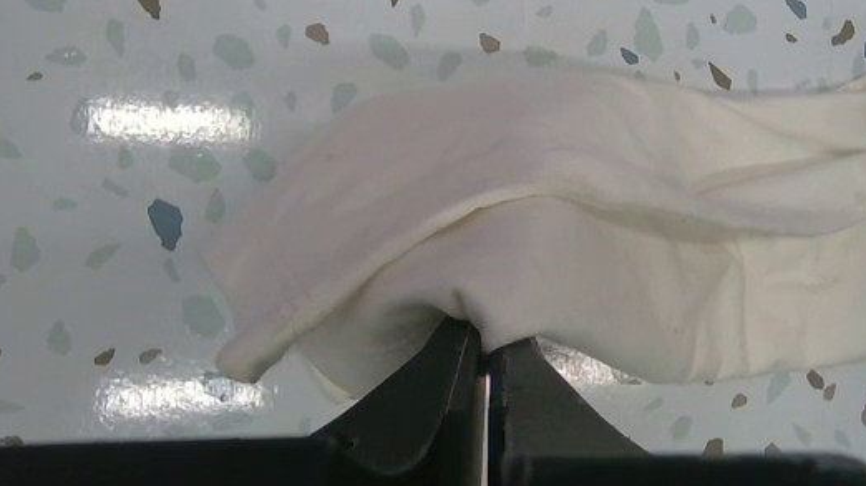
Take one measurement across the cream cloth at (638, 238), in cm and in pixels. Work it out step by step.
True size: about 15.1 cm
Edge pixels: (617, 76), (658, 380)
Size in the image = sqrt((658 - 617)^2 + (380 - 76)^2) = 307 px
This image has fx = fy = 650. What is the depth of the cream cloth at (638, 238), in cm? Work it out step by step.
Depth = focal length * true size / size in the image = 650 * 15.1 / 307 = 32.0 cm
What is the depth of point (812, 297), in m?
0.351
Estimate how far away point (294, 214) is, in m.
0.271
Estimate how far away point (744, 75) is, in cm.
35.0
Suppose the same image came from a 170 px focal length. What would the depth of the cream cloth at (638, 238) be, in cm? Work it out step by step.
Depth = focal length * true size / size in the image = 170 * 15.1 / 307 = 8.4 cm
